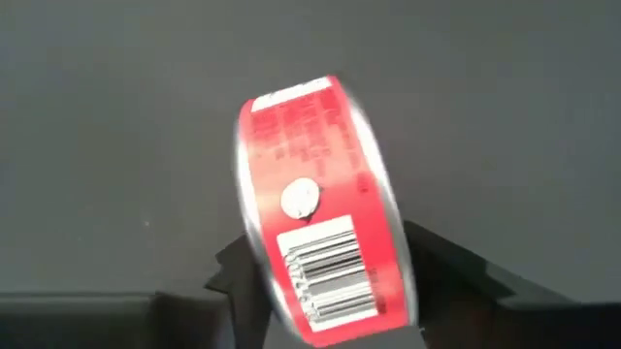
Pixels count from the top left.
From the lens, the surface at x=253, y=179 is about 6.8 centimetres away.
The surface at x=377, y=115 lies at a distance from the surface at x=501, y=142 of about 6.1 centimetres.
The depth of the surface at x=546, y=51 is 15.1 centimetres.
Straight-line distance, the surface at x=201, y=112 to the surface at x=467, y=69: 13.3 centimetres.
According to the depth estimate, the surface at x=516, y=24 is 15.2 centimetres from the camera.
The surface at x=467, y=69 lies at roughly 15.3 centimetres from the camera.
